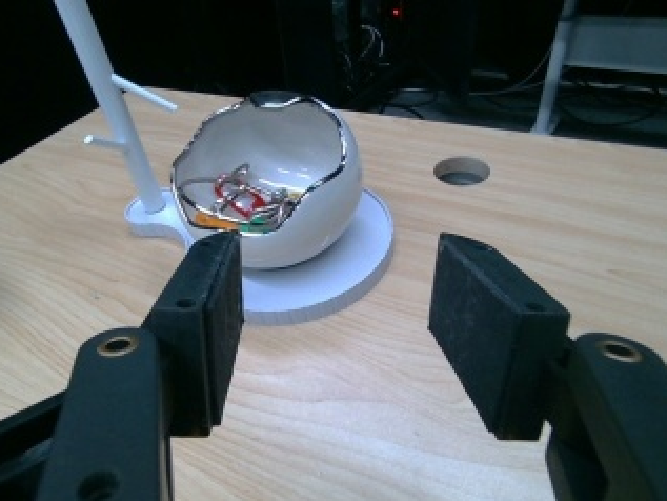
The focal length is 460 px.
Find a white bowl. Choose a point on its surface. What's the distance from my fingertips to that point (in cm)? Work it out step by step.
Where the fingertips would meet: pixel (336, 279), depth ~ 11.2 cm
White bowl: pixel (266, 171), depth ~ 38.0 cm
Forward = object depth - fingertip depth = 38.0 - 11.2 = 26.8 cm
Right of the fingertips ~ -3.7 cm
Down from the fingertips ~ -7.3 cm
Straight-line distance = sqrt(forward**2 + right**2 + down**2) = sqrt(26.8**2 + (-3.7)**2 + (-7.3)**2) = 28.0 cm
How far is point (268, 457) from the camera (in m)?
0.253
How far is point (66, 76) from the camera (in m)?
1.100
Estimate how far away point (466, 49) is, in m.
1.452
